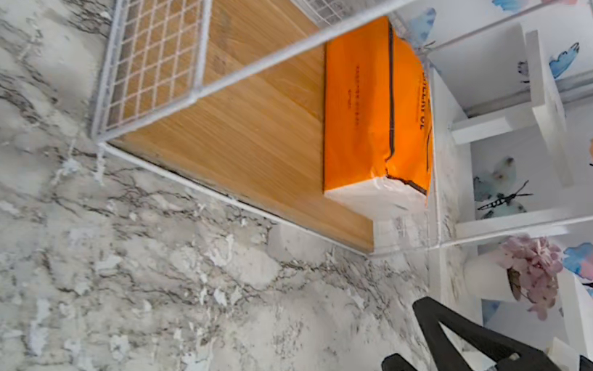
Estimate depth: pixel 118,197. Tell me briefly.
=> Around 27.4 cm.
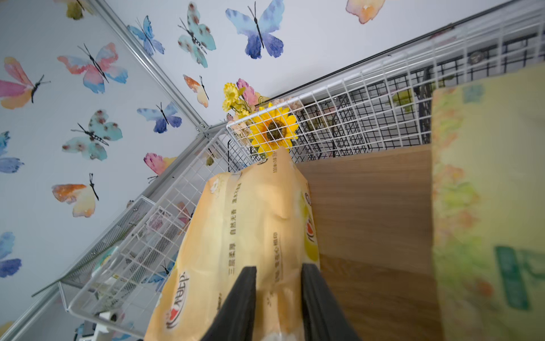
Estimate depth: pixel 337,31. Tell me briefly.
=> Around 31.2 cm.
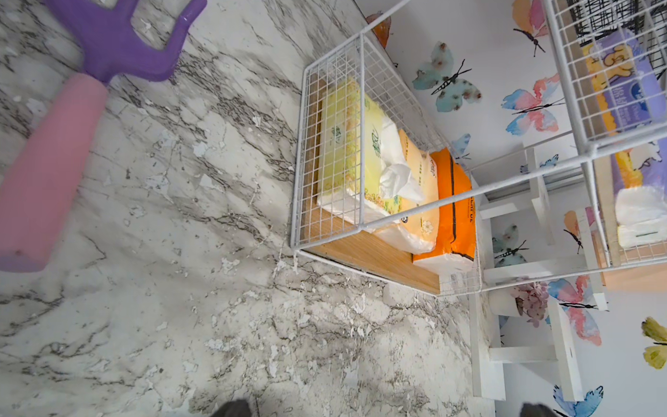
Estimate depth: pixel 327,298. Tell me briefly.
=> Around 32.3 cm.
